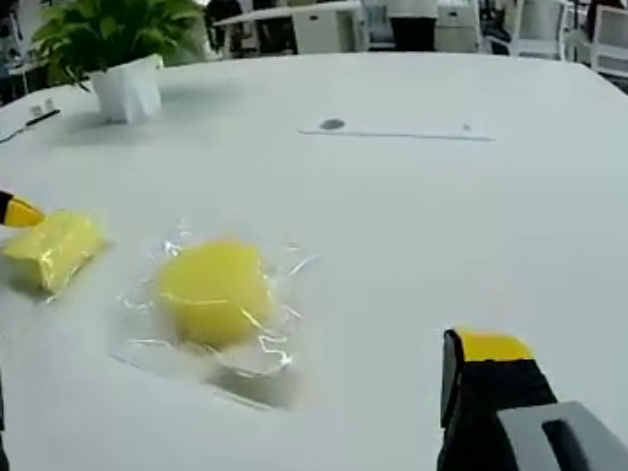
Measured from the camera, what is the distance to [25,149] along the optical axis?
0.65 metres

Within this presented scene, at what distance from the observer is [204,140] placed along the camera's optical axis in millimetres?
562

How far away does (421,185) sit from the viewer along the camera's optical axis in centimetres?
40.6

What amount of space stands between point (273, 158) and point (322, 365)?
0.32 metres

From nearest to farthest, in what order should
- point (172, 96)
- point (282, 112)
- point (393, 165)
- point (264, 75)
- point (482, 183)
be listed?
point (482, 183), point (393, 165), point (282, 112), point (172, 96), point (264, 75)

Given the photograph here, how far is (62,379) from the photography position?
21.9 cm

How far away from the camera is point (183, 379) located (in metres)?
0.23

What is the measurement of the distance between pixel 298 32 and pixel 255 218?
10.023 feet

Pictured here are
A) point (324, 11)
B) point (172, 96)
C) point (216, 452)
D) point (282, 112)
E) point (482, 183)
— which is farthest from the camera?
point (324, 11)

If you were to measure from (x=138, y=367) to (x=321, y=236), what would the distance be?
0.643 ft

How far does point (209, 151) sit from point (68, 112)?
0.67 m

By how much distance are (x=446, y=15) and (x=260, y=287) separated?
3002mm

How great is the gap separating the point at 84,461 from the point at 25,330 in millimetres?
152

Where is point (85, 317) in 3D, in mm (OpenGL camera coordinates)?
(-189, -78, -272)

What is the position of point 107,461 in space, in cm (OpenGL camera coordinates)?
(-11.4, -14.8, -17.5)

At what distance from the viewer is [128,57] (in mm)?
614

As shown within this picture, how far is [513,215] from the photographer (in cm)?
34.5

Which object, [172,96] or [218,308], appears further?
[172,96]

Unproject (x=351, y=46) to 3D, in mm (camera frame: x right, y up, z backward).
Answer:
(397, 1632, -3009)

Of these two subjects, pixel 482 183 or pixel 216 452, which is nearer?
pixel 216 452

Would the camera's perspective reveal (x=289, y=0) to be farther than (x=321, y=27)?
Yes

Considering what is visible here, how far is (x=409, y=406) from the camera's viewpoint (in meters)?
0.21

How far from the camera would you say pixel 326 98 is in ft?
2.20
